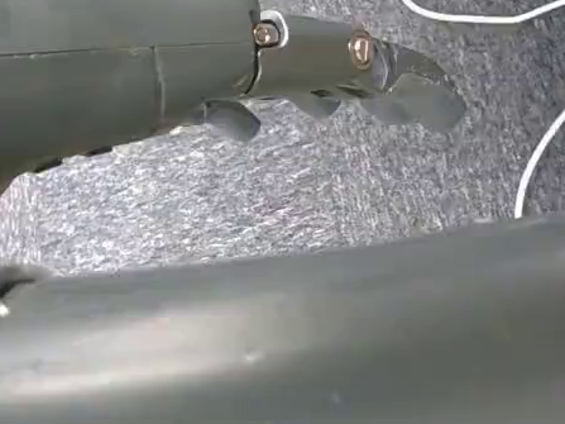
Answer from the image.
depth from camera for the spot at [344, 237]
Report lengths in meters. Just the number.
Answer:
0.28
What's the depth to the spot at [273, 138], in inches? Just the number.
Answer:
12
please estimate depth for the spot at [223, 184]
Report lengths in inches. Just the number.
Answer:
12
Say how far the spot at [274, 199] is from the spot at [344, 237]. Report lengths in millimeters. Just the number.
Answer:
44
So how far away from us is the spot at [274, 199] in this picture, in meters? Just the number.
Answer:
0.29
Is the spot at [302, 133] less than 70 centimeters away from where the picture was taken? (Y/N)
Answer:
Y
